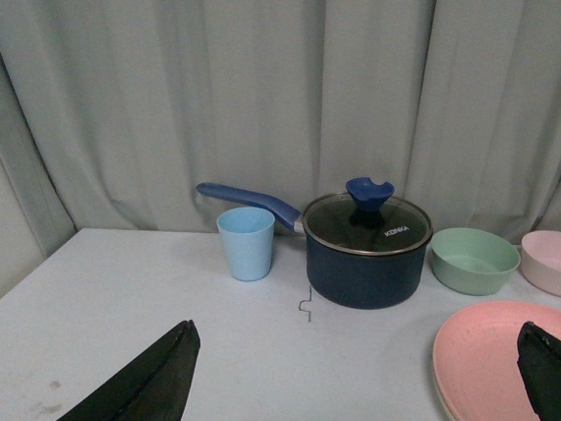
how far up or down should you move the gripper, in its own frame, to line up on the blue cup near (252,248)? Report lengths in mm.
It's 195 millimetres down in the gripper's frame.

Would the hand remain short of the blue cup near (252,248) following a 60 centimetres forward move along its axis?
no

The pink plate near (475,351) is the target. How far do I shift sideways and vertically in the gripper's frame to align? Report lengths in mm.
Move 169 millimetres right and 250 millimetres down.

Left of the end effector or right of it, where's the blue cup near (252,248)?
Left, no doubt.

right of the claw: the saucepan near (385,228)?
yes

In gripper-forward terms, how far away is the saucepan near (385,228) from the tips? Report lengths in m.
0.359 metres ahead.

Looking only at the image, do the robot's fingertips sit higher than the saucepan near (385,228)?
No.

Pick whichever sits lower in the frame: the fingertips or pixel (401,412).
In the frame, pixel (401,412) appears lower than the fingertips.

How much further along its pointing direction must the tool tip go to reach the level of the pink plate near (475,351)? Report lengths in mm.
Still 234 millimetres.

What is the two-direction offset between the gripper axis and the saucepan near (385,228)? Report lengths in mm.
The gripper should go 82 millimetres right and 163 millimetres down.

